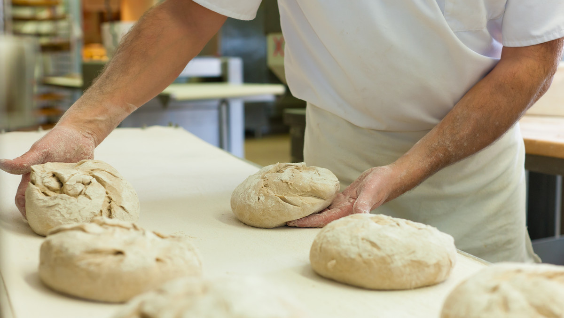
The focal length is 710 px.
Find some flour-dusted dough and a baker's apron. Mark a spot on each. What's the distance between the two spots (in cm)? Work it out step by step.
Flour-dusted dough: pixel (113, 259), depth: about 93.4 cm
Baker's apron: pixel (442, 195), depth: about 148.4 cm
Difference in the image plane: about 56.0 cm
Depth difference = 148.4 - 93.4 = 55.0 cm
Total distance = sqrt(difference in the image plane^2 + depth difference^2) = sqrt(56.0^2 + 55.0^2) = 78.5 cm
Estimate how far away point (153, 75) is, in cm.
145.7
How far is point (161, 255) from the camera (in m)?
0.95
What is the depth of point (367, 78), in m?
1.45
